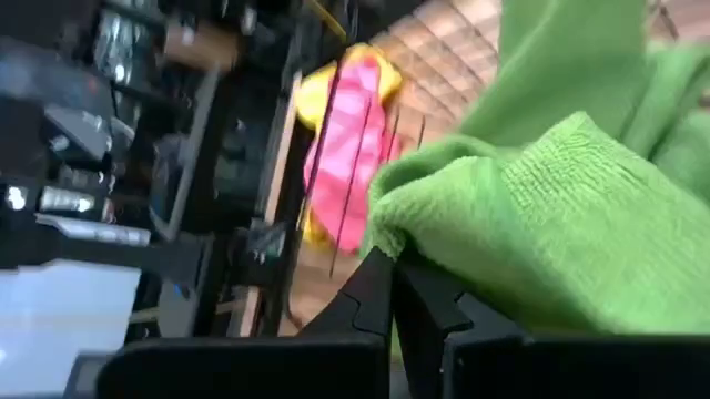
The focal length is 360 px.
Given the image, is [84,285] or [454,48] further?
[84,285]

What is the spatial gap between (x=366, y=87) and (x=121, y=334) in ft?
9.91

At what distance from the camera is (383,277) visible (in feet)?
0.27

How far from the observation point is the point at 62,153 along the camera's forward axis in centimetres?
263.0

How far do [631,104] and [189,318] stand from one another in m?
0.96

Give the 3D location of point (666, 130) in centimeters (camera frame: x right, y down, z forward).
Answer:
(15.3, -3.5, 17.7)

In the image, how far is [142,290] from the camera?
2.76 metres

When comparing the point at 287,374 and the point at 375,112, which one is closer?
the point at 287,374

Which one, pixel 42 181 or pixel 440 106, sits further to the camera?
pixel 42 181

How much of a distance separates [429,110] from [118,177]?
3049 millimetres

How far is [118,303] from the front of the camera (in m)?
2.65

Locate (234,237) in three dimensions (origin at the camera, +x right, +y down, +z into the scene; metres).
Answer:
(-0.202, 0.060, 0.583)

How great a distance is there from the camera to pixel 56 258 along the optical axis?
0.49 meters

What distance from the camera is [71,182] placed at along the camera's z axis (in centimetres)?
264.7

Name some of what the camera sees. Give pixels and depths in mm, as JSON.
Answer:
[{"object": "green towel", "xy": [445, 232], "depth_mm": 87}]

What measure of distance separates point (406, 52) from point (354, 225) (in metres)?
0.23

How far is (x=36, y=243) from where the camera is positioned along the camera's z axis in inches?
19.14

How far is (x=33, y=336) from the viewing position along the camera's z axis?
7.927ft
